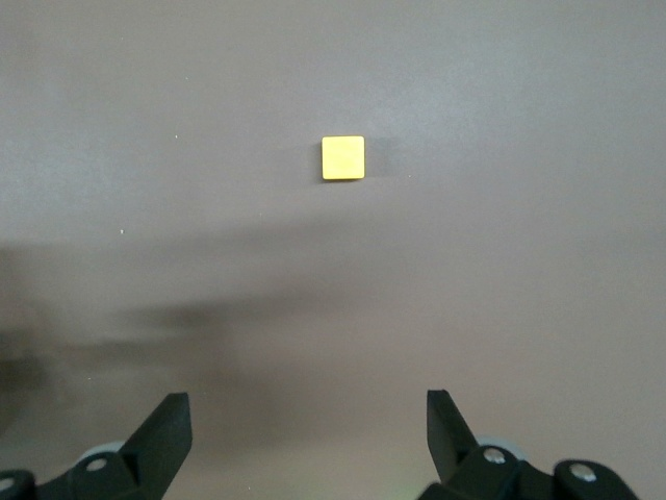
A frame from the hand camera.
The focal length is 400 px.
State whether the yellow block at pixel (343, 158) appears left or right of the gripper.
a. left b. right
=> b
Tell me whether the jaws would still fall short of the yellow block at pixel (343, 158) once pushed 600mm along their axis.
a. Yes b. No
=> b
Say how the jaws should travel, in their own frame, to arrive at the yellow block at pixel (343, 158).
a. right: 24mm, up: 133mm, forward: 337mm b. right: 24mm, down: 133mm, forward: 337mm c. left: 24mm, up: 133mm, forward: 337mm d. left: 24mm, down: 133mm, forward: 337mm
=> a
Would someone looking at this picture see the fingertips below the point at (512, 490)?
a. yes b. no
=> b
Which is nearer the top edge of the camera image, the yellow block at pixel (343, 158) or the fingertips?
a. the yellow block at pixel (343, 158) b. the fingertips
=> a
